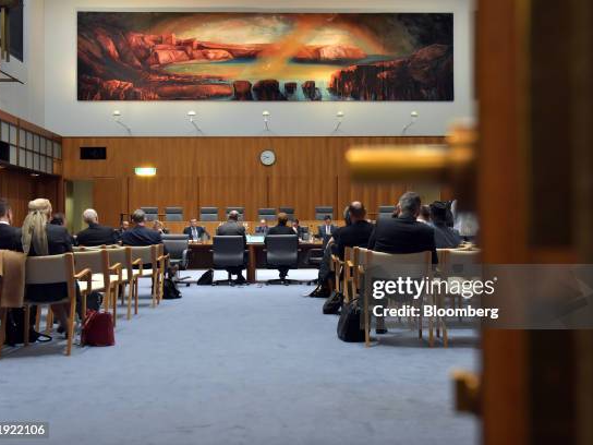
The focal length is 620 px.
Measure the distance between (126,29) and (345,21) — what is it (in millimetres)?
5903

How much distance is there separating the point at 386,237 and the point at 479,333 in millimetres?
4641

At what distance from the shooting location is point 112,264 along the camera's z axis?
21.7 ft

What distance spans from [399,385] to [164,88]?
47.6 ft

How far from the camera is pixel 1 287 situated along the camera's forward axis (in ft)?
15.1

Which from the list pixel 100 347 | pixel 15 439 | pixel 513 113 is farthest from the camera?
pixel 100 347

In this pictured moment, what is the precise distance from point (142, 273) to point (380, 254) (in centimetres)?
376

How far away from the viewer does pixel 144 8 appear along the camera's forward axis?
1685cm

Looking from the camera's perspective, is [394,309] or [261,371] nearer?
[261,371]

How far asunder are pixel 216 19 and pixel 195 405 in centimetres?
1532

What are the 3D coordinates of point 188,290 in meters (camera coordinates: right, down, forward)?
(-1.62, 1.02, 9.35)

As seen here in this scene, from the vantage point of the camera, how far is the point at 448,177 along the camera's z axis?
407 mm

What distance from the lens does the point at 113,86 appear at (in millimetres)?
16682

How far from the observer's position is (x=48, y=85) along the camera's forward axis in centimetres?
1649

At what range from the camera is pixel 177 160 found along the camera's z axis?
54.8ft

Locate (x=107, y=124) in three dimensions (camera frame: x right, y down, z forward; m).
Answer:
(-5.05, -2.61, 16.70)

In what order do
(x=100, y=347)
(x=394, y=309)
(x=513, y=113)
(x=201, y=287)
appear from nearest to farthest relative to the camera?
(x=513, y=113) → (x=100, y=347) → (x=394, y=309) → (x=201, y=287)

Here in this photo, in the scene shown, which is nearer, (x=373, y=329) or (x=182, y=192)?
(x=373, y=329)

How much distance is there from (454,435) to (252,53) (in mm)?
15318

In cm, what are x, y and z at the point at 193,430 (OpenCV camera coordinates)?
(-46, 94, 281)

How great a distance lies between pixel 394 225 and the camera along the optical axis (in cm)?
500

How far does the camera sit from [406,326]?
579cm

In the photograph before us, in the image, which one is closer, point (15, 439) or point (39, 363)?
point (15, 439)
